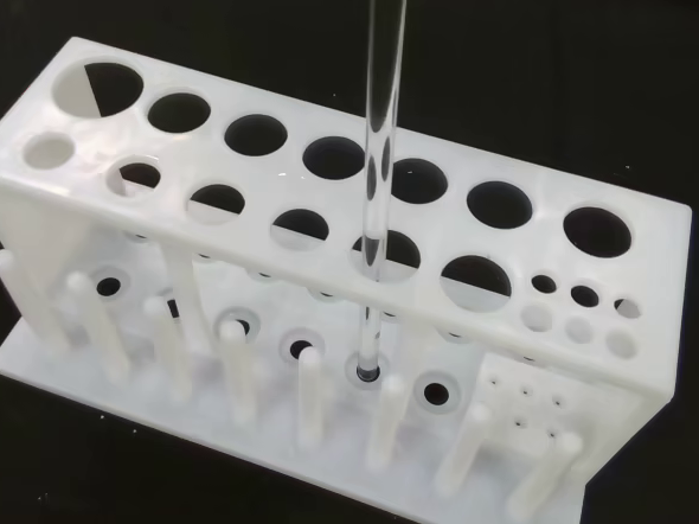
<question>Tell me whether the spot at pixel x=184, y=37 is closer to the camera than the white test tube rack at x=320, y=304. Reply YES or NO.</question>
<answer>NO</answer>
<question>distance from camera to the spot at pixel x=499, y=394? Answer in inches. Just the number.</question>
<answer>11</answer>
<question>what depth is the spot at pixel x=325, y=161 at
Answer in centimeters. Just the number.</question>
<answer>35</answer>
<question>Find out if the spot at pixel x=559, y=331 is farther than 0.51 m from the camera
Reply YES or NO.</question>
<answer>NO</answer>
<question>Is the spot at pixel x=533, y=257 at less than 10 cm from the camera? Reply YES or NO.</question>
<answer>NO</answer>
